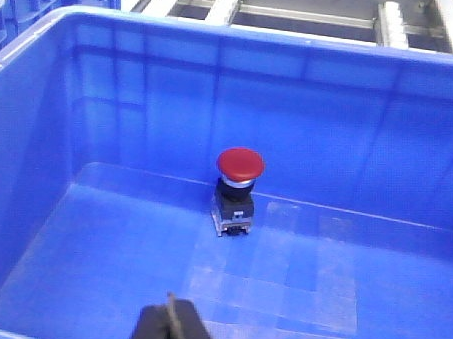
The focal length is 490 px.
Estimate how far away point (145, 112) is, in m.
0.434
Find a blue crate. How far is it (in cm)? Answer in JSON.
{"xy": [36, 211], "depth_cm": 40.9}
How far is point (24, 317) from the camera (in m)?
0.357
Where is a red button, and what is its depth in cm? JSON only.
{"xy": [240, 164], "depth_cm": 38.0}
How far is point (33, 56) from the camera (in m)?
0.363
